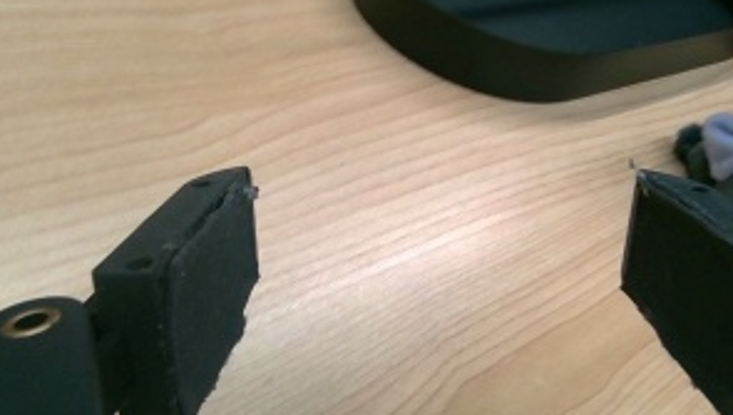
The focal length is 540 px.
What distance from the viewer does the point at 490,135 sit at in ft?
0.733

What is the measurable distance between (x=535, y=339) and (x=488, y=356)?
0.018m

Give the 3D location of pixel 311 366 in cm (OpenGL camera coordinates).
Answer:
(-1.5, -4.3, -15.0)

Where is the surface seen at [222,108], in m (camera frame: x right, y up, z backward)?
(-0.053, 0.037, -0.199)

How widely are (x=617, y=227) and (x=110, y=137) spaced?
0.187 metres

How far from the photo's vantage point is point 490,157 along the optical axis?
8.47 inches

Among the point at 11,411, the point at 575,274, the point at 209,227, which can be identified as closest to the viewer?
the point at 11,411

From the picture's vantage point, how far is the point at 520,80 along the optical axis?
0.765 feet

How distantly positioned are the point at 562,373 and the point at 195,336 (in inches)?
4.95

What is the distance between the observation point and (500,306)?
0.174 meters

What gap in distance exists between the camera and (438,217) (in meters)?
0.191

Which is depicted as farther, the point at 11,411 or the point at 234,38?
the point at 234,38

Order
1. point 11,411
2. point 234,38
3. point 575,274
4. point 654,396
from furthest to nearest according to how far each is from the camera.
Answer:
1. point 234,38
2. point 575,274
3. point 654,396
4. point 11,411

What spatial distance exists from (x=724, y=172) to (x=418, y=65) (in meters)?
0.132

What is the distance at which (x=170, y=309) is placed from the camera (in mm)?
68

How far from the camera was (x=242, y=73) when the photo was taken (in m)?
0.213

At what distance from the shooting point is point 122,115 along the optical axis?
7.37 inches

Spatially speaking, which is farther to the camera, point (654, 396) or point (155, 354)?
point (654, 396)

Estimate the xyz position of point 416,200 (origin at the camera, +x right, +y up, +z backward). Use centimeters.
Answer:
(1.8, 0.3, -19.3)

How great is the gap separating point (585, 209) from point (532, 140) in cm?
3.8

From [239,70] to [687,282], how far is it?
17.9 cm

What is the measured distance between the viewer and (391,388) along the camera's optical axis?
151 mm

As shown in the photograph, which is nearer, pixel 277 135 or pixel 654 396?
pixel 654 396
